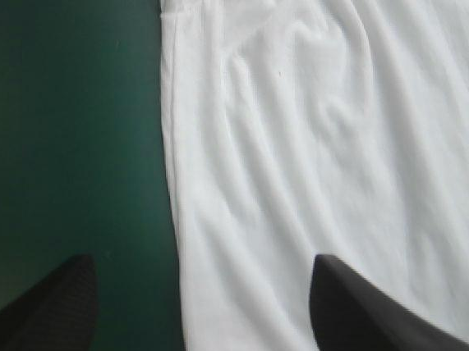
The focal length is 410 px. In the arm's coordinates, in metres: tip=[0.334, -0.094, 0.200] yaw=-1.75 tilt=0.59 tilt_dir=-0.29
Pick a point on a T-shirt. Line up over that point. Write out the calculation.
T-shirt: at (313, 123)
Where the gripper would land: (191, 276)
Offset right in the picture ≈ 0.082 m
Offset up in the picture ≈ 0.096 m
Picture right, in the arm's axes = (cos(yaw), sin(yaw)) = (cos(-1.75), sin(-1.75)) = (-0.178, -0.984)
Picture up, in the arm's axes = (-sin(yaw), cos(yaw)) = (0.984, -0.178)
Move = offset right · picture right + offset up · picture up = 0.082 · (-0.178, -0.984) + 0.096 · (0.984, -0.178) = (0.080, -0.098) m
Target = tip + move = (0.334, -0.094) + (0.080, -0.098) = (0.414, -0.192) m
Length of the move = √(0.080² + (-0.098)²) = 0.127 m
Lined up already (within 0.02 m)? 0.127 ≥ 0.02, so no
